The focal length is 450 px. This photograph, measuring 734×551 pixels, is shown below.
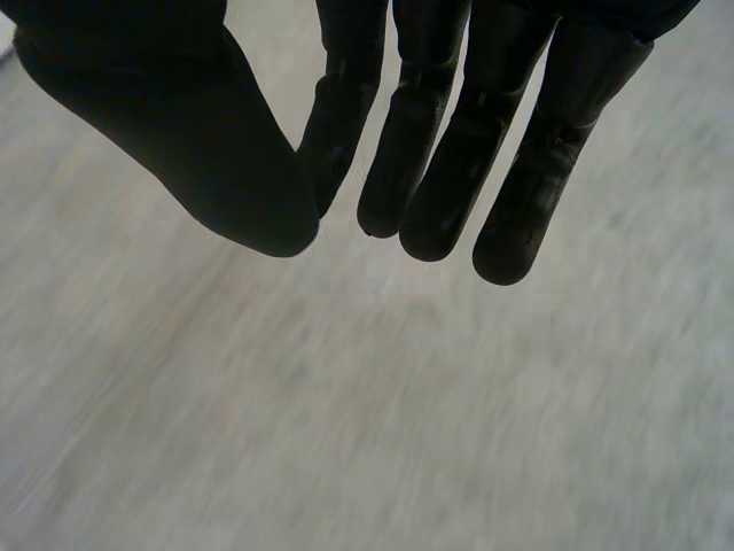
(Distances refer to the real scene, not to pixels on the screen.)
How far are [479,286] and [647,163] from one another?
33.9 centimetres

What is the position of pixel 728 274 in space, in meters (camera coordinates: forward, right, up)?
(0.641, 0.524, -0.005)

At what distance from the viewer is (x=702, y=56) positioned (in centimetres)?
75.5

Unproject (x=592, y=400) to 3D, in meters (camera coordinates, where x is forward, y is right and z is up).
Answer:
(0.597, 0.305, -0.171)

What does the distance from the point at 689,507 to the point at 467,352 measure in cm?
32.4

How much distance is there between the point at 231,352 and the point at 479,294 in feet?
1.190

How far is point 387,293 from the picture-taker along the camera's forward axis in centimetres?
65.4

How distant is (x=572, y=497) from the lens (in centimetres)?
56.2

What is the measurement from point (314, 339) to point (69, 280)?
15.22 inches

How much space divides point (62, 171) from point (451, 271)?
0.649 m

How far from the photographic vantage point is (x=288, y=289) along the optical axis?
66.1 centimetres

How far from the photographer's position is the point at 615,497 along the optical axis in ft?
1.839

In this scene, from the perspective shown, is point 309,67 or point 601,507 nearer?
point 601,507

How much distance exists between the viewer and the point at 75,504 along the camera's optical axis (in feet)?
1.909

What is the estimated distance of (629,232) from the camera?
0.668 metres

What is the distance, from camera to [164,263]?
68.1 cm

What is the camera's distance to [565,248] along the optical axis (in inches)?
26.15

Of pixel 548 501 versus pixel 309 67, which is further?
pixel 309 67

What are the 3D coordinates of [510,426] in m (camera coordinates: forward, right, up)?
(0.591, 0.194, -0.203)

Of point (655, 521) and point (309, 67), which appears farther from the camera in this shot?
point (309, 67)

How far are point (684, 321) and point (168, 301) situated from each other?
735mm
